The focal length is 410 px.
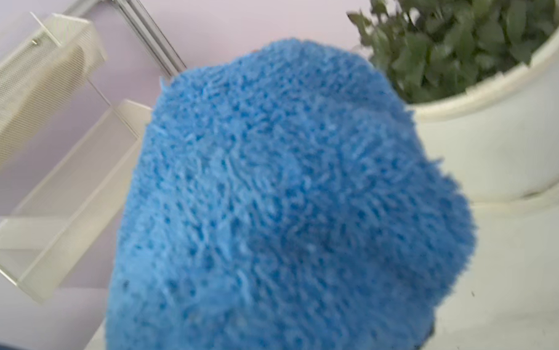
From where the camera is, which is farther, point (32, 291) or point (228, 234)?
point (32, 291)

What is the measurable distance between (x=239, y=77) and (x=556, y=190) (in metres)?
0.41

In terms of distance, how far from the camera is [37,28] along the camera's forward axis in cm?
63.8

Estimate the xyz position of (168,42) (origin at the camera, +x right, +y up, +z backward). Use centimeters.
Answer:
(-22.7, 24.9, -80.9)

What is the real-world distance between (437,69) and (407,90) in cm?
3.2

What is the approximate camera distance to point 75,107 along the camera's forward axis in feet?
2.24

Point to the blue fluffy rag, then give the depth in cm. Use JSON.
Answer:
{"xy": [257, 262], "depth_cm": 5.7}

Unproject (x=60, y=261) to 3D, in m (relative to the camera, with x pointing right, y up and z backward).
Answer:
(-0.315, -0.116, -0.544)

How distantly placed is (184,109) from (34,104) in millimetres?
559

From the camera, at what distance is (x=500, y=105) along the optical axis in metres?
0.36

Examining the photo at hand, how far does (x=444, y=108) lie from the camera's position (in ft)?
1.17

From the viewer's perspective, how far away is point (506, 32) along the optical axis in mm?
356

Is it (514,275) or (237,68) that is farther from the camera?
(514,275)

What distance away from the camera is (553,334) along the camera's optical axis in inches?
13.70

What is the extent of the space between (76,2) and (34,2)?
7.3 centimetres

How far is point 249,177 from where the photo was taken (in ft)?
0.20

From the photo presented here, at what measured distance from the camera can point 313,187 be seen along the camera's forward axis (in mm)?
63

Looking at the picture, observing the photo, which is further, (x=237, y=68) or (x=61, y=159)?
(x=61, y=159)
